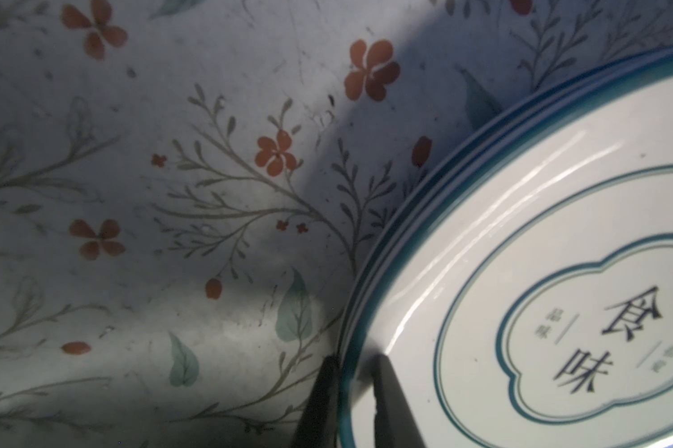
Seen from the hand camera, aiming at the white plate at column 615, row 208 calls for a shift up.
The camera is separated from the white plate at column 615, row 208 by 10 cm.
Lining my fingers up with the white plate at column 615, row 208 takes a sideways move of 9 cm to the right.
